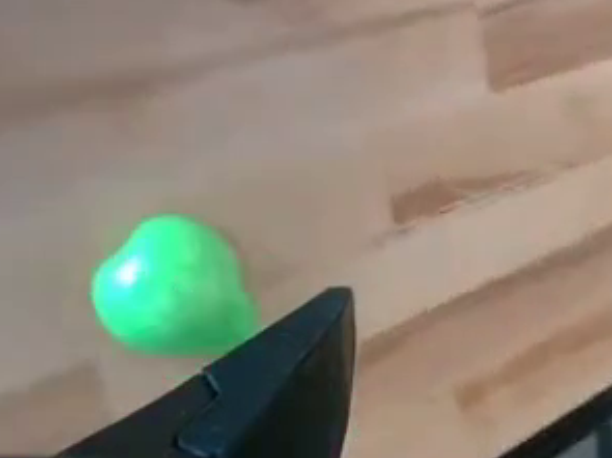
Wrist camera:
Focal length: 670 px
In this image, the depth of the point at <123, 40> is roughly 23.7 centimetres.
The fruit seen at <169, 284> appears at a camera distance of 23.5 centimetres.
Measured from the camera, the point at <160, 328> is 23.9 centimetres away.
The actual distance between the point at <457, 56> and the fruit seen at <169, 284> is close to 15.4 centimetres.
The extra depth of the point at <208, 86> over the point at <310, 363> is 16.9 centimetres.
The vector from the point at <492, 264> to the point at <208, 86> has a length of 15.6 centimetres.
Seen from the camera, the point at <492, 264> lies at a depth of 31.5 centimetres.
